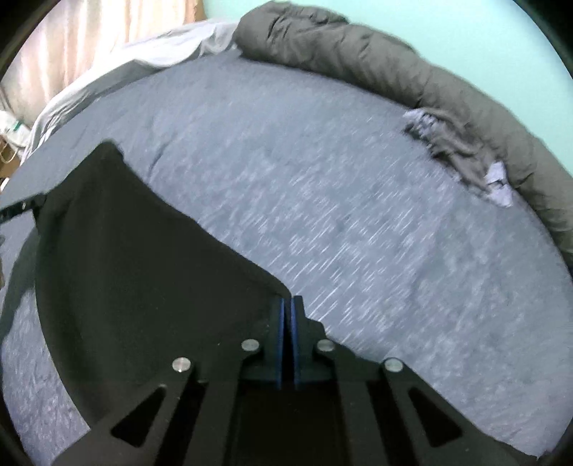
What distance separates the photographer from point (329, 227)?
20.4 centimetres

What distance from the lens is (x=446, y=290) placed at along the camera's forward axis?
17.9cm

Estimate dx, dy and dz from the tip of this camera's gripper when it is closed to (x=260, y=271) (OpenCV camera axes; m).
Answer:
(-0.021, -0.018, 0.043)

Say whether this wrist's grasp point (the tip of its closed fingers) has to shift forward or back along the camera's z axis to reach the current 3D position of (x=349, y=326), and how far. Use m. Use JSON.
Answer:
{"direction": "forward", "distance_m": 0.031}

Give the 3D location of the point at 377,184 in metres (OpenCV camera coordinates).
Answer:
(0.108, -0.075, 0.240)

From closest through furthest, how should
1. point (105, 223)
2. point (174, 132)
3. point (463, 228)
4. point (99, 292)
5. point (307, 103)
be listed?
point (99, 292)
point (105, 223)
point (463, 228)
point (174, 132)
point (307, 103)

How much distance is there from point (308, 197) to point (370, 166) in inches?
4.24

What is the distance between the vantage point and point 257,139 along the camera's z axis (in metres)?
0.269

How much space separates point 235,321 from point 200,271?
1.90 inches

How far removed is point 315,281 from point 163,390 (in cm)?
14.2

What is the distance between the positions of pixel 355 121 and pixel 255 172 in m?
0.216

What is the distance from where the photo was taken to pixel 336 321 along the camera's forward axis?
16.2 cm

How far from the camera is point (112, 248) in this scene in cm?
16.0

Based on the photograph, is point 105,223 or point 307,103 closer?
point 105,223

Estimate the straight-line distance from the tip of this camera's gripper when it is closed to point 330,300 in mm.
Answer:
54

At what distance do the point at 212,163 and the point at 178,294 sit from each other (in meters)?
0.164

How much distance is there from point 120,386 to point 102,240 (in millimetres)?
136

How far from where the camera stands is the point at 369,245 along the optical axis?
0.649 ft

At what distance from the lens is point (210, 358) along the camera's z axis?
0.069 m

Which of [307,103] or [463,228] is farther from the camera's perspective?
[307,103]

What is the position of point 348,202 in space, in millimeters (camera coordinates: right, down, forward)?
(66, -48, 222)

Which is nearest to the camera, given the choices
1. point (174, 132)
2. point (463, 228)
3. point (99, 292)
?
point (99, 292)

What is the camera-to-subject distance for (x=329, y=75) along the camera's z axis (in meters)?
0.421

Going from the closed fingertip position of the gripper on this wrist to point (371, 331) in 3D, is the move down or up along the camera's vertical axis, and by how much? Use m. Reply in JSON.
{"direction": "down", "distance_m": 0.030}

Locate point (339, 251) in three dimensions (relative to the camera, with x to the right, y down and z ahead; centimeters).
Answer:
(4.7, 0.3, 19.2)

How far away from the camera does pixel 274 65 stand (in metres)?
0.482

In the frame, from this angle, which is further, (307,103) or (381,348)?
(307,103)
